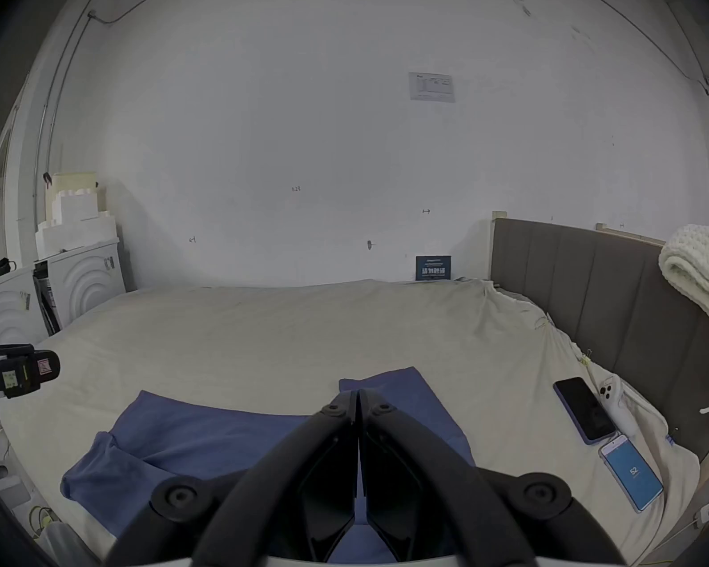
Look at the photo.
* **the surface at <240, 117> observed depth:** 1028 mm.
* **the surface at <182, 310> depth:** 871 mm.
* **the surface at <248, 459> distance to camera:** 303 mm.
